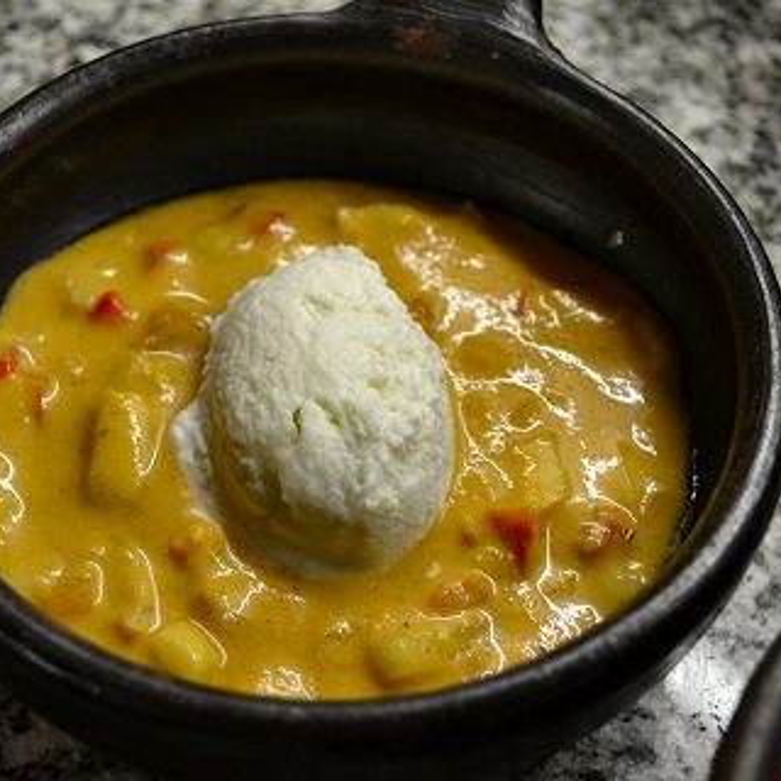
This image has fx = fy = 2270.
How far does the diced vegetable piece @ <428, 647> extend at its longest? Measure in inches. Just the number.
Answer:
0.8
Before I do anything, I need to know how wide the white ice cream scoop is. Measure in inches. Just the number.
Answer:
2.0
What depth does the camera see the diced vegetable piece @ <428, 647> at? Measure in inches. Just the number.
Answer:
15.4
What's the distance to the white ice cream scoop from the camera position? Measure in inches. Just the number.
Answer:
16.0
